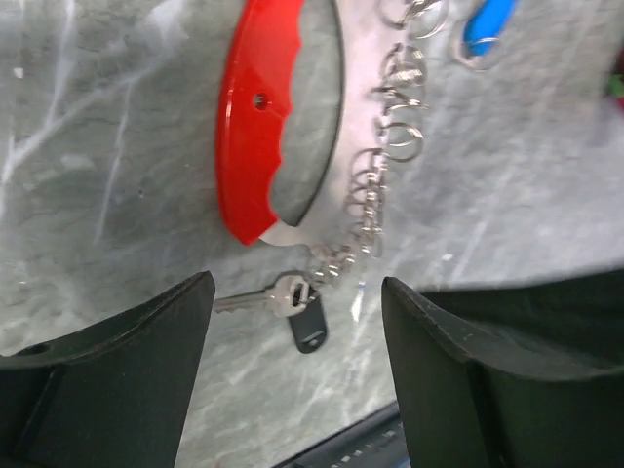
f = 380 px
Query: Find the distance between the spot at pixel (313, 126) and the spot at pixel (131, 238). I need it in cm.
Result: 9.2 centimetres
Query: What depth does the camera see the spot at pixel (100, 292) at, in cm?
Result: 15.0 centimetres
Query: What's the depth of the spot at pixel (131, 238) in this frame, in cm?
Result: 14.8 centimetres
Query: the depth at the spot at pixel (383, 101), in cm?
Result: 19.4 centimetres
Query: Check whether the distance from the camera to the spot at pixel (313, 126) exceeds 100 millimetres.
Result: Yes
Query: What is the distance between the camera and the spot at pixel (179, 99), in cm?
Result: 13.9 centimetres
